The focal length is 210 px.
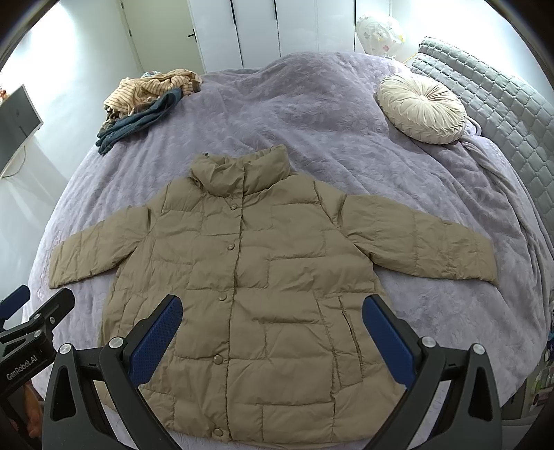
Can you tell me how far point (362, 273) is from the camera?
12.42 inches

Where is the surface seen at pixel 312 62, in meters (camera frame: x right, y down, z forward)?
(0.139, -0.620, 0.561)

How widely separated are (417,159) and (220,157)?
1.796ft

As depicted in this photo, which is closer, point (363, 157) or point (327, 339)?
point (327, 339)

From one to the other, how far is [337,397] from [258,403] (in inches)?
3.94

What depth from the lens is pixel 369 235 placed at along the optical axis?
34.8 centimetres

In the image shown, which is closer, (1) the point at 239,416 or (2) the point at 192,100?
(1) the point at 239,416

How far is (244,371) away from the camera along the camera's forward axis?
0.804 ft

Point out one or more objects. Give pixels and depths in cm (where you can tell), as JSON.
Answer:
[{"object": "grey quilted headboard", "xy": [502, 104]}, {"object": "round cream cushion", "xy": [421, 107], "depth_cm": 45.6}]

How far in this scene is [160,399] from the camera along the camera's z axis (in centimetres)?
22.6

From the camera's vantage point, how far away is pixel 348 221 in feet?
1.21

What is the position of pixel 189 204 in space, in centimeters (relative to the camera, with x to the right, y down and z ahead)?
(-17.1, -7.0, 41.9)

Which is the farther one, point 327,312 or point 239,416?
point 327,312

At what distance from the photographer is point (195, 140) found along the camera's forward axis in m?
0.60

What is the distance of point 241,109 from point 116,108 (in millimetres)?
647

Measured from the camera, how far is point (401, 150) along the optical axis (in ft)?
1.72

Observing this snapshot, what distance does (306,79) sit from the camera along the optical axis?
1.898 ft

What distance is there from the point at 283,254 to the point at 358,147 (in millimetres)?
399
